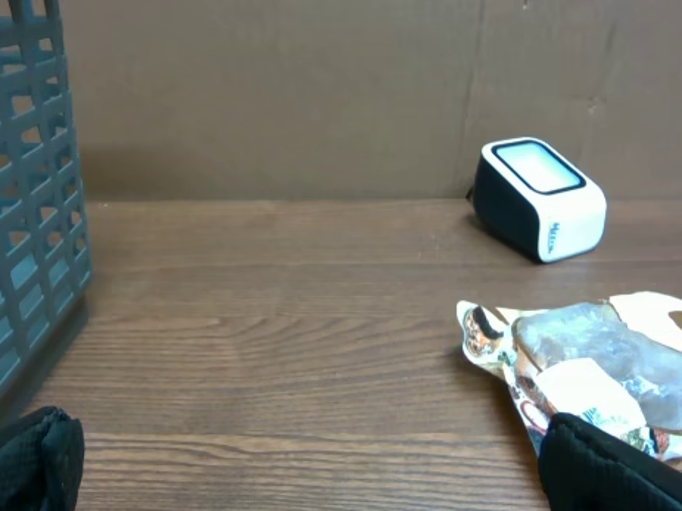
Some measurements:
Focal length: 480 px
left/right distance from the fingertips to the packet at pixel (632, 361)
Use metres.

0.210 m right

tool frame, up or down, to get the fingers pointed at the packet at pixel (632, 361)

down

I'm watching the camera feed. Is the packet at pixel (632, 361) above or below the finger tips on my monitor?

above

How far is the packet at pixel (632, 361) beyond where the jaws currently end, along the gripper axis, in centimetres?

17.4 cm

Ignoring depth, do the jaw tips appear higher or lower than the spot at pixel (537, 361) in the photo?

lower

